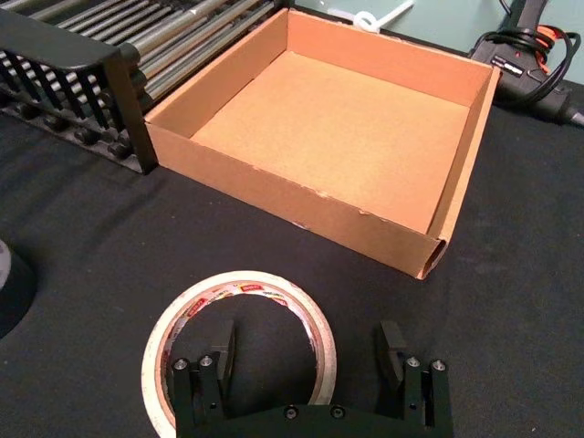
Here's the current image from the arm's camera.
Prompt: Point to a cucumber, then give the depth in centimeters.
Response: Not found.

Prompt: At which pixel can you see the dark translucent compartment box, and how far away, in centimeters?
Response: Not in this picture.

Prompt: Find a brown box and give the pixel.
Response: column 338, row 129

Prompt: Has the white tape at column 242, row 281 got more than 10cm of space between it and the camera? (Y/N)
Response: Y.

